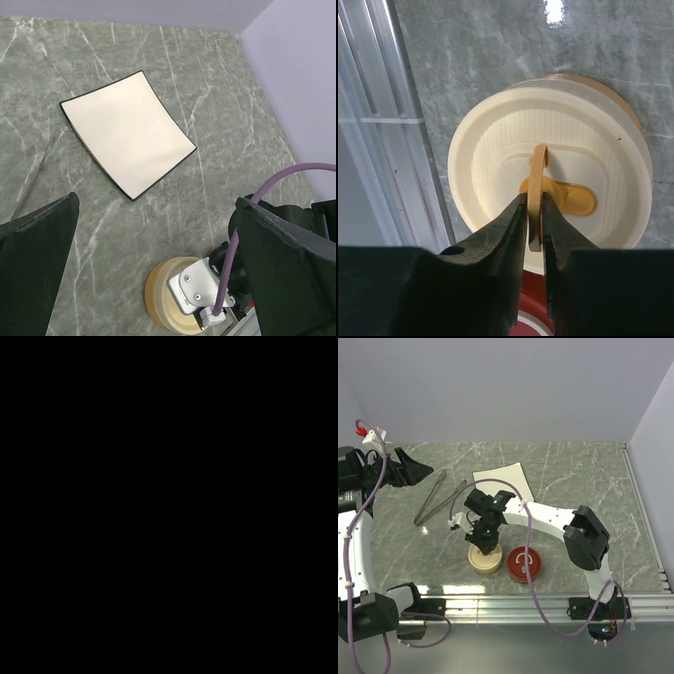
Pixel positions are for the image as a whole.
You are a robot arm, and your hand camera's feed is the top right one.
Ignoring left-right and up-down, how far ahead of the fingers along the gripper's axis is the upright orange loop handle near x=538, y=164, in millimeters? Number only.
6

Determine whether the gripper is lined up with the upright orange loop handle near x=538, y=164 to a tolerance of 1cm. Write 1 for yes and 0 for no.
0

